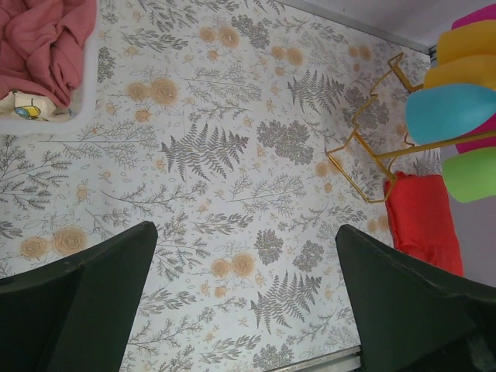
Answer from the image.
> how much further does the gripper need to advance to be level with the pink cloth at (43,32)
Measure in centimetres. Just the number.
25.0
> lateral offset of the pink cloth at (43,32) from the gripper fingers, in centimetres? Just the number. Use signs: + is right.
-21.5
